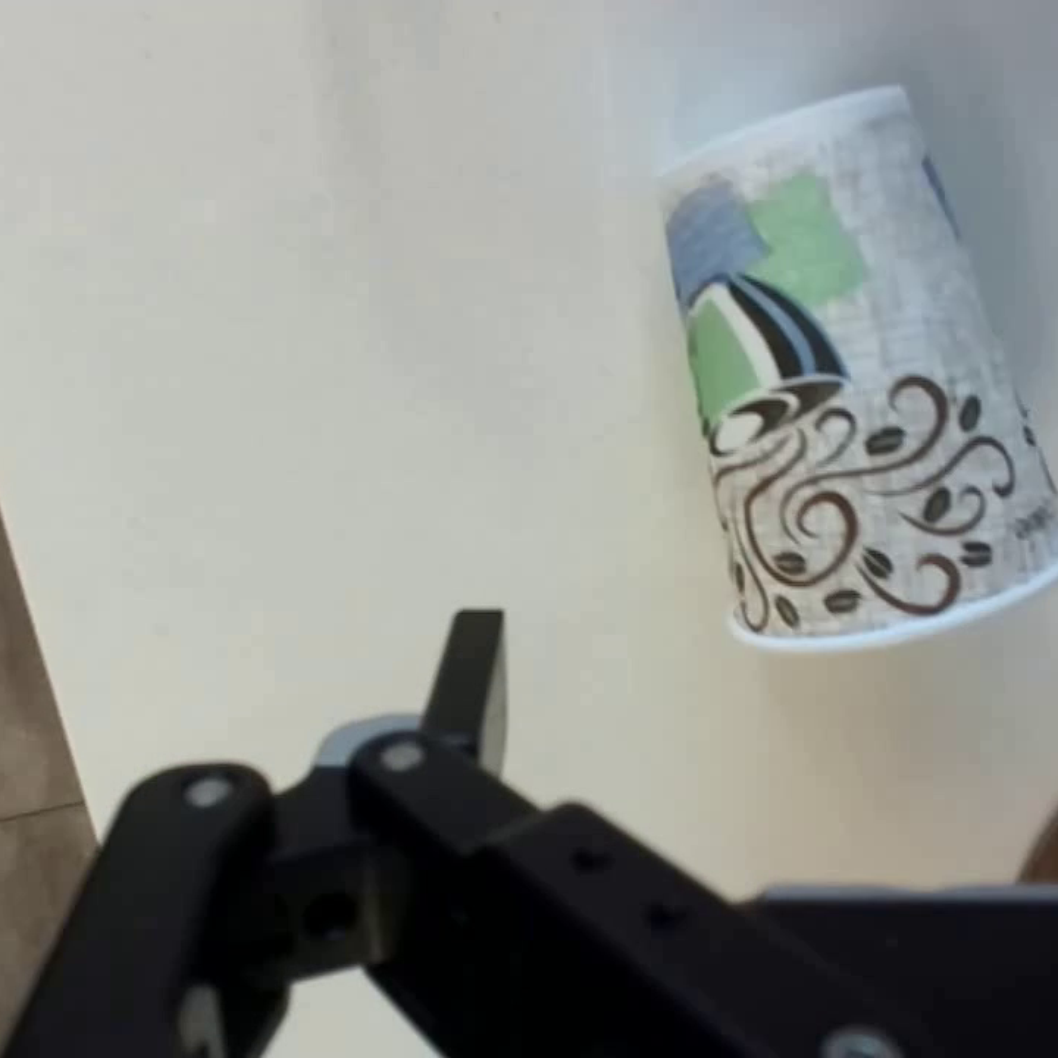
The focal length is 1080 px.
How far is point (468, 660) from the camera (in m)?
0.14
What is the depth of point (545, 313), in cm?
28.2
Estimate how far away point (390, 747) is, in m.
0.12
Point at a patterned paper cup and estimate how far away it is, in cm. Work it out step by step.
Location: (891, 512)
Edge pixels: (727, 138), (928, 633)
Apparent size = √((928 - 727)² + (633 - 138)²) = 534 px
Physical size ≈ 11.8 cm
Depth = focal length · physical size / apparent size = 1080 · 11.8 / 534 = 23.9 cm
